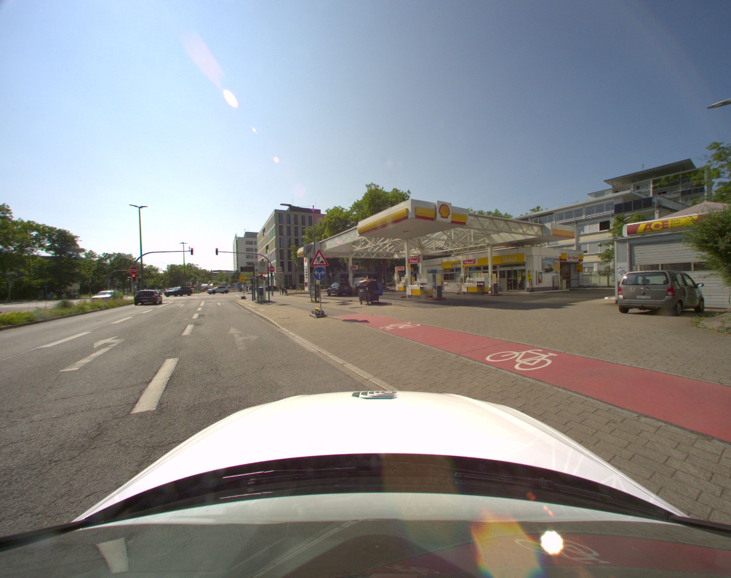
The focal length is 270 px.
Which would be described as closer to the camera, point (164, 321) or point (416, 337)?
point (416, 337)

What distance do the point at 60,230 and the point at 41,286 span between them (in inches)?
890

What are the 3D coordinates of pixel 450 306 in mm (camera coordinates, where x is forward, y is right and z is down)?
(14817, 4317, 991)

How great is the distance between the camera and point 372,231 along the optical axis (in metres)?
19.4

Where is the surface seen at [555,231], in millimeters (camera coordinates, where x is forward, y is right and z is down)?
(23624, 15961, -4742)

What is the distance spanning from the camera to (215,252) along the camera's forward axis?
35671 mm

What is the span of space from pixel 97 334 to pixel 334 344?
906 cm

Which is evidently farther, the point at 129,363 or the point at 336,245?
the point at 336,245

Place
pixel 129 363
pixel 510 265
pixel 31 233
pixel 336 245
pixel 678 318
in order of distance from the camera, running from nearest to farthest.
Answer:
pixel 129 363, pixel 678 318, pixel 336 245, pixel 510 265, pixel 31 233

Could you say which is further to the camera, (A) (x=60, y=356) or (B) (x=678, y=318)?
(B) (x=678, y=318)

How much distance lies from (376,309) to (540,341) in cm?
886

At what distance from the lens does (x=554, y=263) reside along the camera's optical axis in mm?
27827

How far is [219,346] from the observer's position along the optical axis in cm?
723

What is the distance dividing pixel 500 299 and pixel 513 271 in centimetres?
1038

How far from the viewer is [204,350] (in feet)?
22.0

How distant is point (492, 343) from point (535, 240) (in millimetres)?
24831

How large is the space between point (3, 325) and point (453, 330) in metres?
17.4

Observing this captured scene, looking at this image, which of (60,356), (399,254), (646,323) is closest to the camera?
(60,356)

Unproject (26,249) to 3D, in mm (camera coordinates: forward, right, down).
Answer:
(52432, -65947, -7145)

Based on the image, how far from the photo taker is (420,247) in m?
37.3

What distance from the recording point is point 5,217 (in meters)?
50.7

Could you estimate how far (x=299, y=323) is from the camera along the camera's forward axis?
10950 millimetres

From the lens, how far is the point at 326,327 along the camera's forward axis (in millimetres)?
9565
